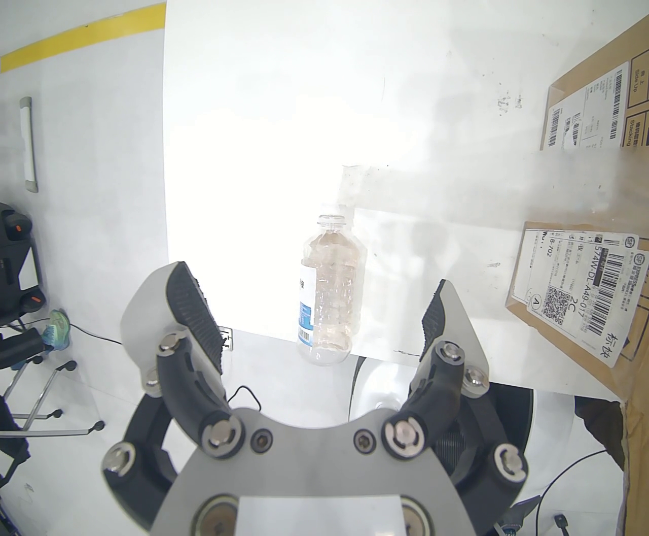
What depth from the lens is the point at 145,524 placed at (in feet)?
0.178

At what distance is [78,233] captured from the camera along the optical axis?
1.143 m

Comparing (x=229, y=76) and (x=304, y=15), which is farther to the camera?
(x=229, y=76)

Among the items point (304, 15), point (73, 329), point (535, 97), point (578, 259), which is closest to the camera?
point (578, 259)

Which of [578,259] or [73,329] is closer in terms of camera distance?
[578,259]

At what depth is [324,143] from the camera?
275 mm

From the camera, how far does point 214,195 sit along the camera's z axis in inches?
12.58

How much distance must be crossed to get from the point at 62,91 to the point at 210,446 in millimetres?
1706

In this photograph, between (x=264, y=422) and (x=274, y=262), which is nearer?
(x=264, y=422)

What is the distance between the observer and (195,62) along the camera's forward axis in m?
0.286

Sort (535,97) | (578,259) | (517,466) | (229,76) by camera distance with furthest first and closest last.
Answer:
(229,76), (535,97), (578,259), (517,466)

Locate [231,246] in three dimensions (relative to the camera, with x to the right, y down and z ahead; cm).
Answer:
(-11.4, -3.2, 33.1)

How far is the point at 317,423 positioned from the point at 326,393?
0.172 meters

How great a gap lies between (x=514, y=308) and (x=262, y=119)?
14.19 inches

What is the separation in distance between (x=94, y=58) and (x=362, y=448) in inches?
63.20

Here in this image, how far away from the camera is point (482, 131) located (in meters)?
0.238

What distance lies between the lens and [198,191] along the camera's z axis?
1.062 ft

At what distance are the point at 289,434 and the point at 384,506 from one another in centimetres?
2.7

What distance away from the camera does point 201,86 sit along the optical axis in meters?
0.291

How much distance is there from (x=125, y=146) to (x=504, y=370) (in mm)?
1408

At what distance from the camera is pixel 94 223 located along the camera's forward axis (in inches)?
43.49

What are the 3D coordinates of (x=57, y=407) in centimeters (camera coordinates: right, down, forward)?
(-186.2, 98.3, 157.5)

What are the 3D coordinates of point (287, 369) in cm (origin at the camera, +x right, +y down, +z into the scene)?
(-12.3, 42.5, 103.7)
